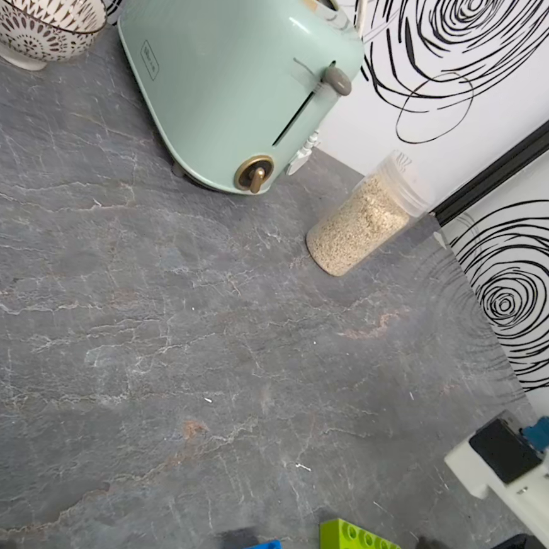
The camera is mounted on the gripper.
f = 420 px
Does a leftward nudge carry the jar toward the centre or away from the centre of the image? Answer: toward the centre
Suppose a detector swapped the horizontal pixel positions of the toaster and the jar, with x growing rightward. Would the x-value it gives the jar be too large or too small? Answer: too small
